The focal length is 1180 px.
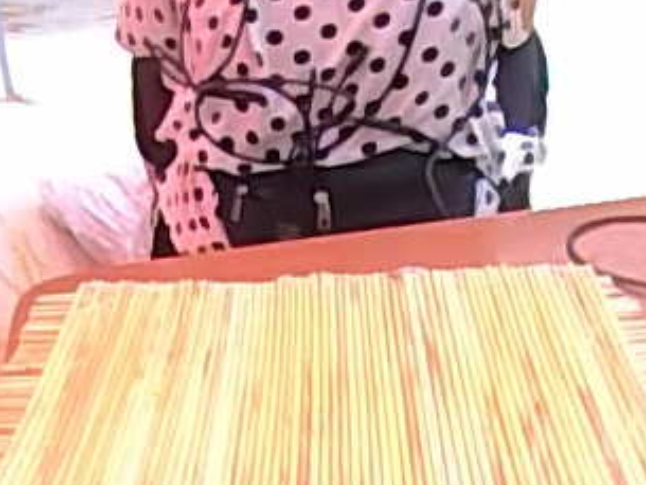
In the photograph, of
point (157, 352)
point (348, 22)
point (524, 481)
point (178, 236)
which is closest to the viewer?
point (524, 481)

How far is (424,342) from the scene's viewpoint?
0.882 meters

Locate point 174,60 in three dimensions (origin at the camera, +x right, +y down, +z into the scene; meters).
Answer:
(-0.171, -0.209, 1.369)

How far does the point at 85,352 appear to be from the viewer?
0.889m

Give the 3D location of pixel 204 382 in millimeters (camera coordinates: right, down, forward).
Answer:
(-84, 99, 834)

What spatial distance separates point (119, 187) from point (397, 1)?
0.812 meters

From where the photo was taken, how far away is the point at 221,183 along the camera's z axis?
1.309m

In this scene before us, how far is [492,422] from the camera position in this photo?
77.4 centimetres

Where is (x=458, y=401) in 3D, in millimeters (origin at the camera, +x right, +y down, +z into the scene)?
(90, 107, 799)

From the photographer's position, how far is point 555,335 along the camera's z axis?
88.1 centimetres

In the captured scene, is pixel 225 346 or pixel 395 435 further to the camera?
pixel 225 346

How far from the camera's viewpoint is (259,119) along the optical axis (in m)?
1.258

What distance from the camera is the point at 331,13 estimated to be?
1257 mm

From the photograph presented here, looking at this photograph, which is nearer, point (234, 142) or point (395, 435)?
point (395, 435)

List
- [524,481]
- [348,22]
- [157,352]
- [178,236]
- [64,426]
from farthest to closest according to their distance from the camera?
[178,236]
[348,22]
[157,352]
[64,426]
[524,481]

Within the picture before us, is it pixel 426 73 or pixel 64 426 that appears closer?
pixel 64 426

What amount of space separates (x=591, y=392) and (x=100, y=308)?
39.5 cm

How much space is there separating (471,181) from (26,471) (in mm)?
720

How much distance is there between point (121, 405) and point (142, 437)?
4.8 cm

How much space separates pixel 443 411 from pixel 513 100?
930 mm

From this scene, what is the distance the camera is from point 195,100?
4.194 ft

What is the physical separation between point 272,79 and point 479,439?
1.933ft

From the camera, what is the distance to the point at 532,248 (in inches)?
43.95
